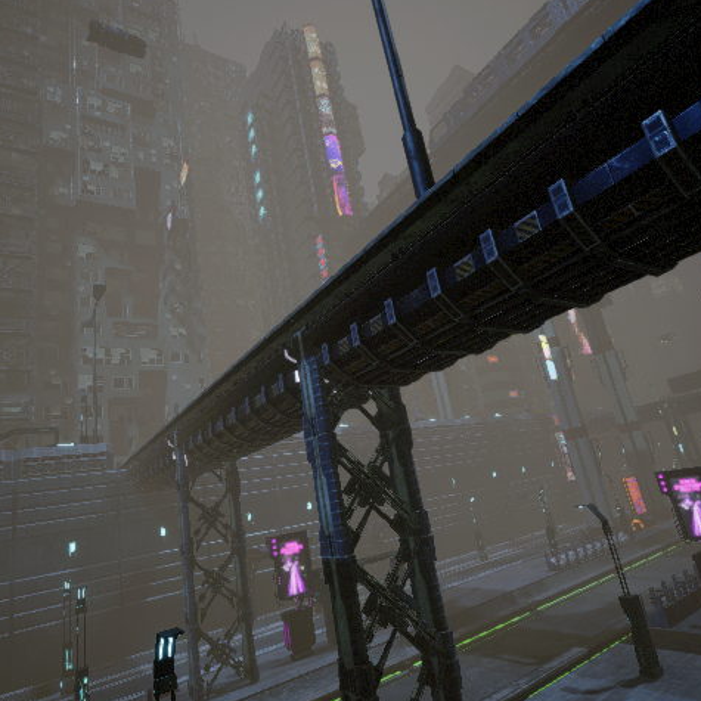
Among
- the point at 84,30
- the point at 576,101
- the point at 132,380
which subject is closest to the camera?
the point at 576,101

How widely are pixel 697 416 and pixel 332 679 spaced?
80.6 meters

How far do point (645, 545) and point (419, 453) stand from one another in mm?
20685

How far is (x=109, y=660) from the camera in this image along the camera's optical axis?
1157 inches

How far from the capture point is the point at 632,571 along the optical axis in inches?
1354

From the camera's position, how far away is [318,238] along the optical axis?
65906 mm

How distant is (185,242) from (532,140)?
5719 centimetres

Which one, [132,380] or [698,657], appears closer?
[698,657]

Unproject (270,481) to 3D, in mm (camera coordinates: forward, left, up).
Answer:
(39129, 6668, -11025)

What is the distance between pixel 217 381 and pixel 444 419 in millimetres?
41356

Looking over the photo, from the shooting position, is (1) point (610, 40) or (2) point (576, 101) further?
(2) point (576, 101)

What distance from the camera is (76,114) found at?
2094 inches

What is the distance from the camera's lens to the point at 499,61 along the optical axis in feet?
152

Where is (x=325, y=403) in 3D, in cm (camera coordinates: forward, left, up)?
(1244, 67, -142)

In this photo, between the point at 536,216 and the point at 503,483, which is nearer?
the point at 536,216

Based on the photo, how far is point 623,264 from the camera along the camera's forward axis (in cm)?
735

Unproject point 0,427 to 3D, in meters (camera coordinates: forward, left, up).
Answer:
(40.65, 30.60, -6.76)

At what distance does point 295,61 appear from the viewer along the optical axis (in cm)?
7505

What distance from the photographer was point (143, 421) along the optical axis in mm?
53122

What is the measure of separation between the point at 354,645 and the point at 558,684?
1038 cm

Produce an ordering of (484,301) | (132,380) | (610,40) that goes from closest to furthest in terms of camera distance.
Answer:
(610,40), (484,301), (132,380)

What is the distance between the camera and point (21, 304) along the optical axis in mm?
44872

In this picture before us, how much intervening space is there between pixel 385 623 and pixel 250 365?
28.4 ft
